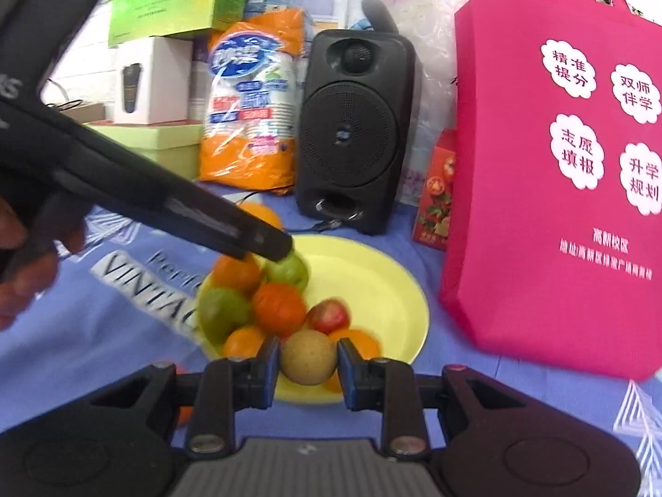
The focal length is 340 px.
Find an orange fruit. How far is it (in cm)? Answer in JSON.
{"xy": [278, 306], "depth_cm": 23.8}
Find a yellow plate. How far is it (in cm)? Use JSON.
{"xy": [385, 299], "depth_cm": 29.3}
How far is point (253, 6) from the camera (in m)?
0.429
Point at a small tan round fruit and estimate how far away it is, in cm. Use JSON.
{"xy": [308, 353], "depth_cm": 12.5}
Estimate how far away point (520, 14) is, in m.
0.233
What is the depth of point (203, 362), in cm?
22.7
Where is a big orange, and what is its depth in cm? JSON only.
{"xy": [245, 343], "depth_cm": 21.5}
